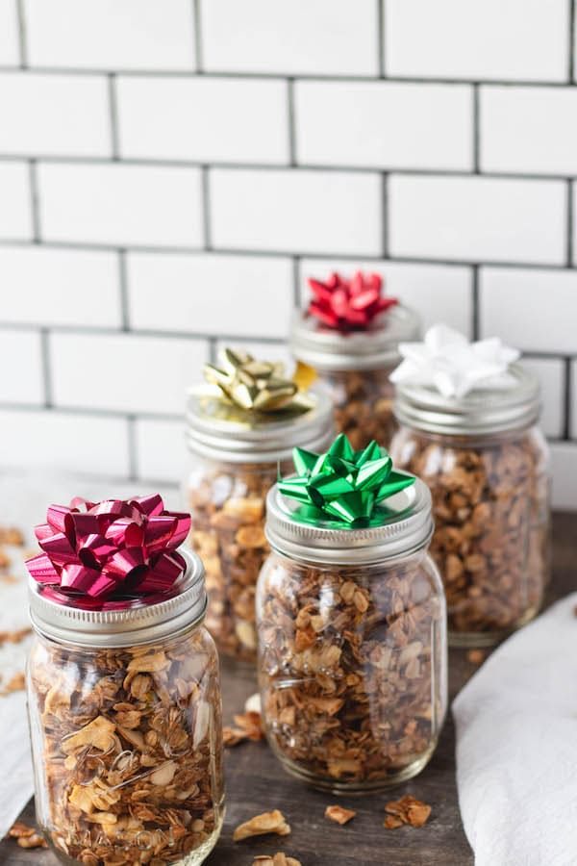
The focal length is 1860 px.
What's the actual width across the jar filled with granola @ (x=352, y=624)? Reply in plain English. Best guess: 81mm.
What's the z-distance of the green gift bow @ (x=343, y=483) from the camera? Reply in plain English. Somewhere near 802mm.
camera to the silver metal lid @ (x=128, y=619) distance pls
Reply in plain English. Roughly 745mm.
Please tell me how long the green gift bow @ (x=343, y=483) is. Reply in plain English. Around 59mm, longest side.
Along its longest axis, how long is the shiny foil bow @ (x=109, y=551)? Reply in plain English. 65mm.
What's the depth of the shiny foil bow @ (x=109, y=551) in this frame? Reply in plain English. Somewhere near 753mm.
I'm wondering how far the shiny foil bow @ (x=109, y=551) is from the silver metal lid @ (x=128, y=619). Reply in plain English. My estimate is 29mm.
